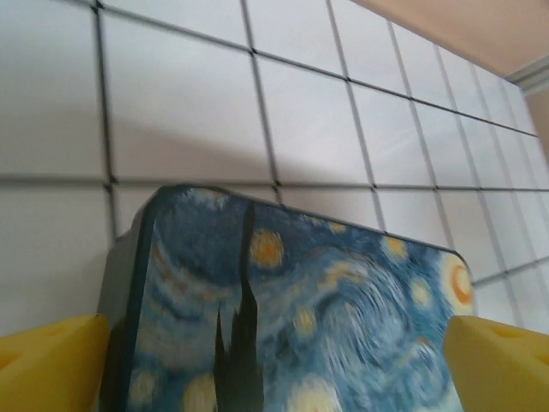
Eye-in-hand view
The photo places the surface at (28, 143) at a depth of 147 mm.
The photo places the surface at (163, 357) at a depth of 84 mm.
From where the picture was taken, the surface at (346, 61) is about 306 mm away.
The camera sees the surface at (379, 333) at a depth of 129 mm.
